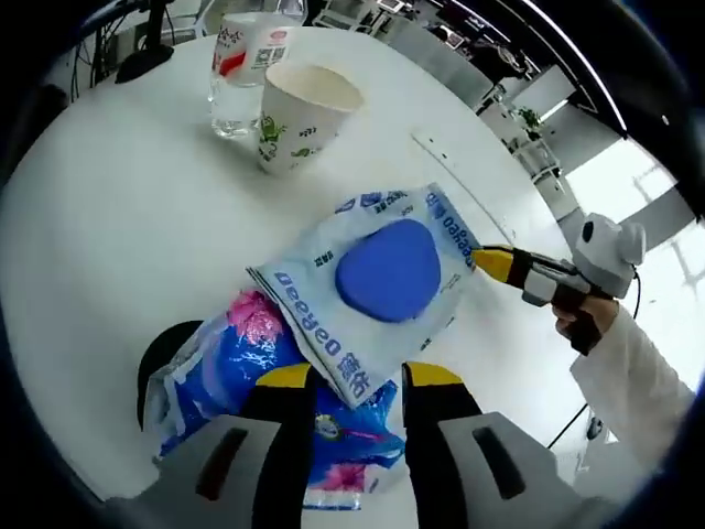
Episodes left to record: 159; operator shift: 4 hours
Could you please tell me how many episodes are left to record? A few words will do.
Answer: 159 episodes
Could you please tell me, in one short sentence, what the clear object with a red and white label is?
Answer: It is a plastic bottle.
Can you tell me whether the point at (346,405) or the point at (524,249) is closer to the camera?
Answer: point at (346,405)
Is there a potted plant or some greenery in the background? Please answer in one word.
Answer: Yes
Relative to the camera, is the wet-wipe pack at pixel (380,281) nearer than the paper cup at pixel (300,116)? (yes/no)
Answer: No
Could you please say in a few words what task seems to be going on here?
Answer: Handling packs with grippers
